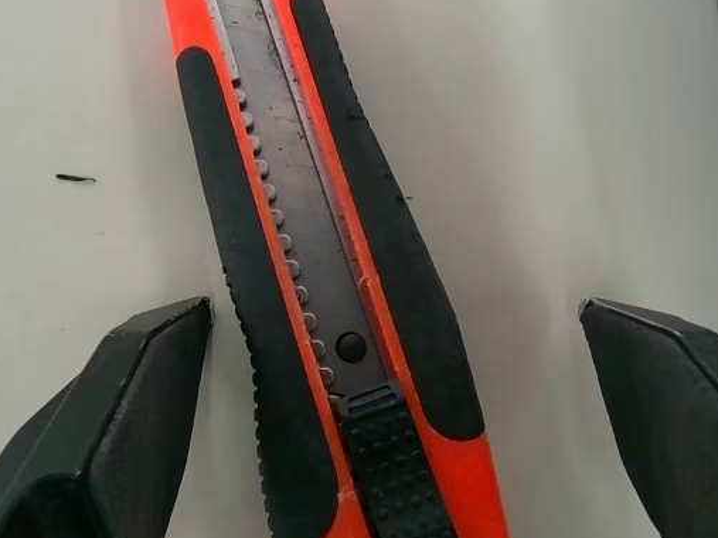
The distance from the camera to the surface at (232,425) is 0.10 m.
From the camera's viewpoint, the farther of the surface at (285,177) and the surface at (116,470) is the surface at (285,177).
Seen from the camera, the surface at (88,133) lies at a depth of 0.10 m.
Comparing the surface at (51,484) and the surface at (439,358), the smaller distance from the camera belongs to the surface at (51,484).
